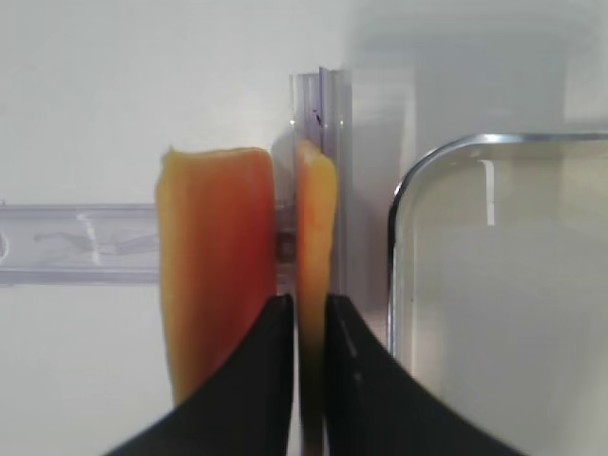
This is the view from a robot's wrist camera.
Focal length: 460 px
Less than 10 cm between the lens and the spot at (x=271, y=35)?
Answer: No
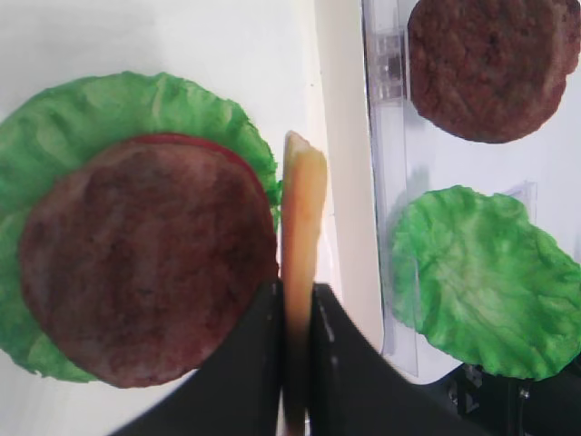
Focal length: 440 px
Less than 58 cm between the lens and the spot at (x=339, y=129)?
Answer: Yes
